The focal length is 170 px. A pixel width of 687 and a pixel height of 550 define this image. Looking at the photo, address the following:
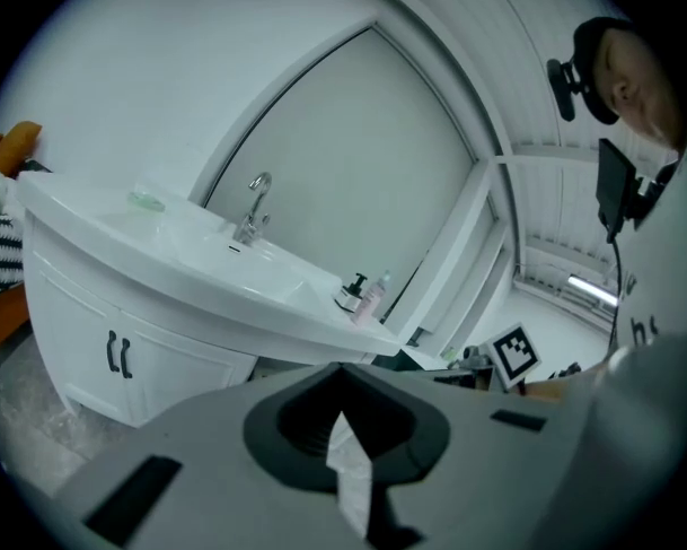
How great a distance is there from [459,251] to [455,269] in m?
0.45

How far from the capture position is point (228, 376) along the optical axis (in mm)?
299

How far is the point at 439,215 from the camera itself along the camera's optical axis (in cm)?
133.5

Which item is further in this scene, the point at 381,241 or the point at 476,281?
the point at 476,281

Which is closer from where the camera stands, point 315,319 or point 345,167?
point 315,319

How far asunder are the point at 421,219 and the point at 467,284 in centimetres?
129.6

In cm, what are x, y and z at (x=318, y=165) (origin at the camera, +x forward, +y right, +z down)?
(80.7, -12.9, -57.8)

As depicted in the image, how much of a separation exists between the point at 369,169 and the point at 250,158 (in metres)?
0.66

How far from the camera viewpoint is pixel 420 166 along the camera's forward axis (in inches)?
42.61

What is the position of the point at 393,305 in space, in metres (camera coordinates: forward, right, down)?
(1.457, 0.439, 0.269)

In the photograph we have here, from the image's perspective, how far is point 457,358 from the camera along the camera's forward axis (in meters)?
2.21

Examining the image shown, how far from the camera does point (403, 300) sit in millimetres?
1428

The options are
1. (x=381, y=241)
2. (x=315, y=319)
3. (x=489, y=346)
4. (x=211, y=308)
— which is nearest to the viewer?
(x=489, y=346)

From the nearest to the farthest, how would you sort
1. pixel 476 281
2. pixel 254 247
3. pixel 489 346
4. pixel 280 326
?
pixel 489 346 < pixel 280 326 < pixel 254 247 < pixel 476 281

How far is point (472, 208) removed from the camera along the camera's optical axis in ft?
4.17

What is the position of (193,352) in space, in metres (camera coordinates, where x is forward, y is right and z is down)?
(0.249, -0.294, 0.151)

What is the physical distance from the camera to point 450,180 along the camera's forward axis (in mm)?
1267

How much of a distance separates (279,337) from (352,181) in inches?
35.97

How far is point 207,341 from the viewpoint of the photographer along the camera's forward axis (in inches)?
10.17

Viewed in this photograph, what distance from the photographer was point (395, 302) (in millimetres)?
1453

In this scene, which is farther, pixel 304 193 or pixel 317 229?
pixel 317 229

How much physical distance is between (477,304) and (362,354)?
9.221 feet

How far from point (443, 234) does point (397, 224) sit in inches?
21.74
